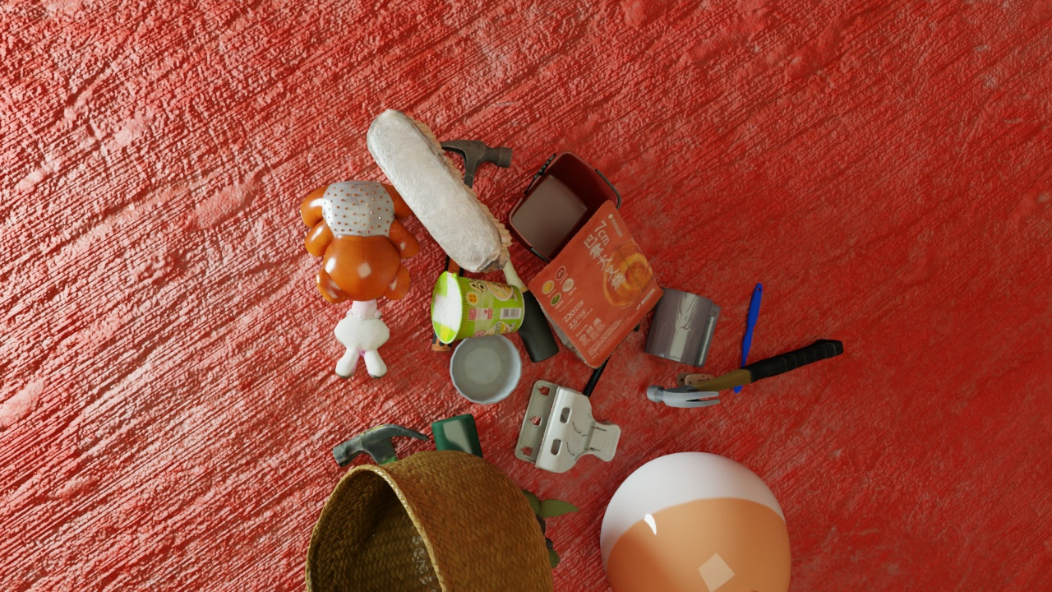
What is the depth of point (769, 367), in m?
1.141
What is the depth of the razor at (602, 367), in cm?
116.4
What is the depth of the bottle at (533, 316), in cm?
112.2
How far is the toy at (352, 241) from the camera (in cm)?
106.0
